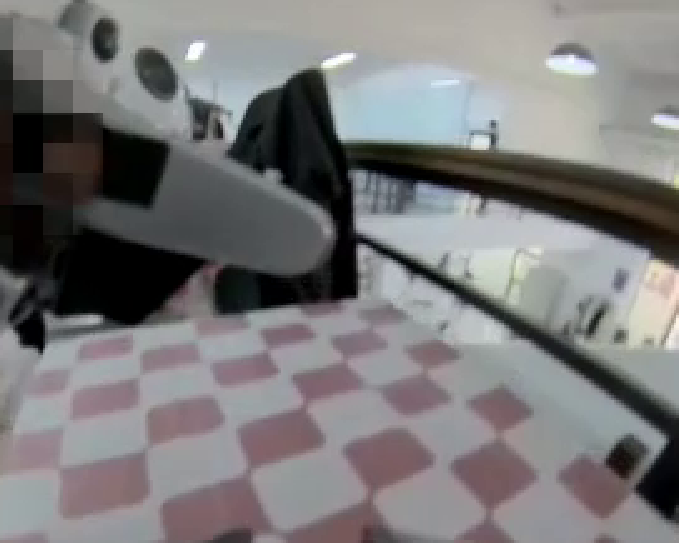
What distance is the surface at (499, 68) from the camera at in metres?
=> The depth of the surface at (499, 68) is 5.021 m.
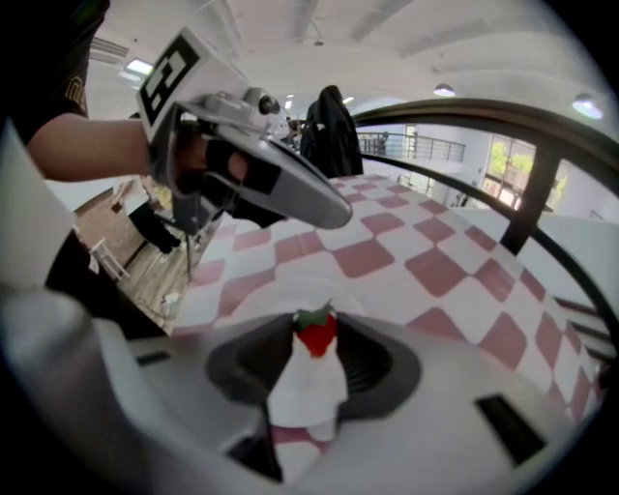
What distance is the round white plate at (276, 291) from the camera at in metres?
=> The depth of the round white plate at (276, 291) is 0.179 m.
